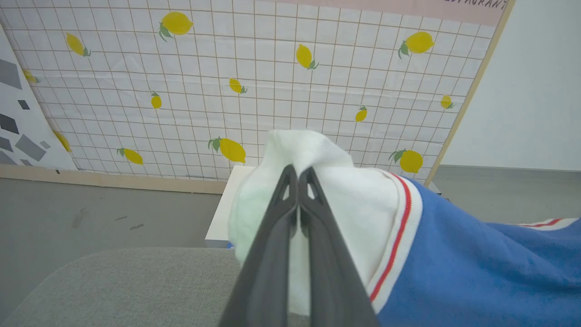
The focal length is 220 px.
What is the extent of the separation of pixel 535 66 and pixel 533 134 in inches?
11.13

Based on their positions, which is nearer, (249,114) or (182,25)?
(182,25)

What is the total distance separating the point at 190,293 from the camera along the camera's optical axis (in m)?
0.21

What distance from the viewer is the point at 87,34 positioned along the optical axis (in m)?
0.50

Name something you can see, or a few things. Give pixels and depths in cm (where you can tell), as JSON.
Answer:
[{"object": "garment", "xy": [458, 273]}, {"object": "lemon-print grid panel", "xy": [272, 68], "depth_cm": 53.9}, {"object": "white block", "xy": [221, 213], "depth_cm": 54.3}]

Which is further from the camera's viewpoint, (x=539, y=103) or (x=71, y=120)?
(x=539, y=103)

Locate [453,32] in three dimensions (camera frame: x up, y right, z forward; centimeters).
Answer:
(27.8, 36.8, 48.7)

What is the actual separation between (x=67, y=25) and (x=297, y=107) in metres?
0.57

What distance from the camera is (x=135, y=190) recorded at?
76.5cm

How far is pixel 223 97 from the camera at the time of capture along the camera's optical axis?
0.58 metres

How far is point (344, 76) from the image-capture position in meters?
0.55

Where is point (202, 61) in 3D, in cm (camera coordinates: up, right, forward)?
(22.4, -20.9, 53.2)

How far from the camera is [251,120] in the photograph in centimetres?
61.6

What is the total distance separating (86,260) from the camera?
0.804ft

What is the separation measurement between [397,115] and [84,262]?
67.4cm

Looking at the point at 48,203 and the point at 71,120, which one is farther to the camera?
the point at 48,203

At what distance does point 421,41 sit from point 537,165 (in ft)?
2.90

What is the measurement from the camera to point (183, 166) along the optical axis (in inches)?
27.97
